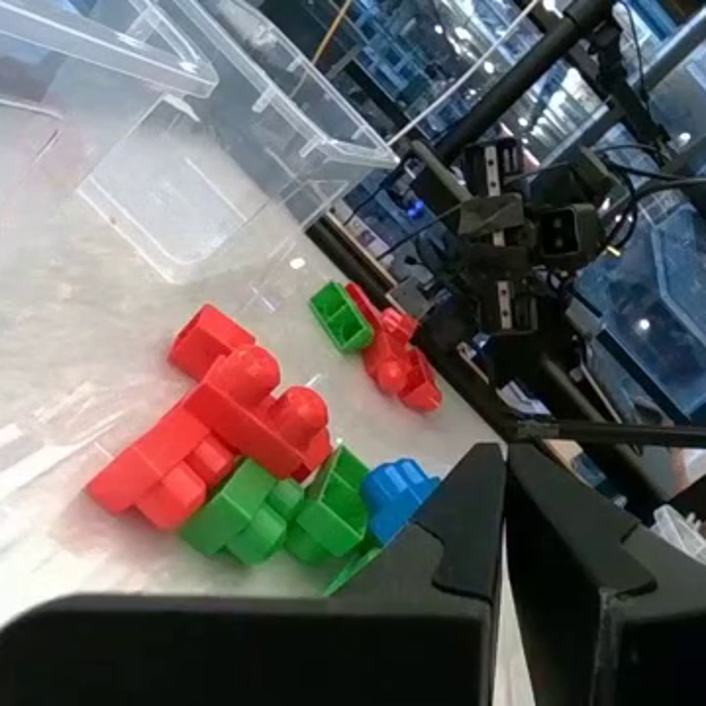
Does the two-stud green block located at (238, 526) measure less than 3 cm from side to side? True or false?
False.
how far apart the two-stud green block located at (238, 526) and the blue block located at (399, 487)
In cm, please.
9.7 cm.
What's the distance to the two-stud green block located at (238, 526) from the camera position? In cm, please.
28.4 cm.
